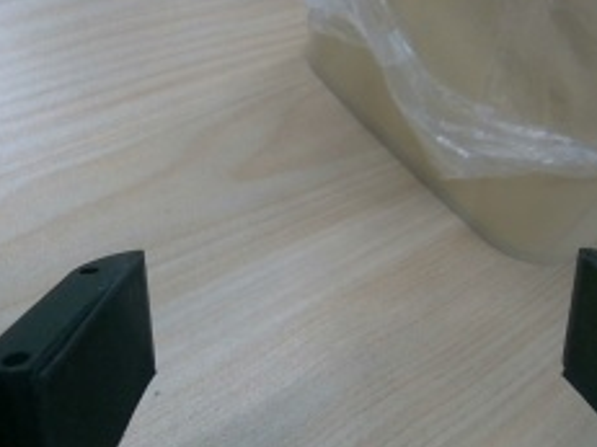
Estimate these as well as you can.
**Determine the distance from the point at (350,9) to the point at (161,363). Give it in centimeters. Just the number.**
12.9

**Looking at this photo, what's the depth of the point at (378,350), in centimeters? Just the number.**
15.6

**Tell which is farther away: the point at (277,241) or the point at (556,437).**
point at (277,241)

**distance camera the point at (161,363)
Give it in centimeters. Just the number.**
14.4

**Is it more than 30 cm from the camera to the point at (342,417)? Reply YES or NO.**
NO

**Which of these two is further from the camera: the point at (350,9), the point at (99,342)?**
point at (350,9)

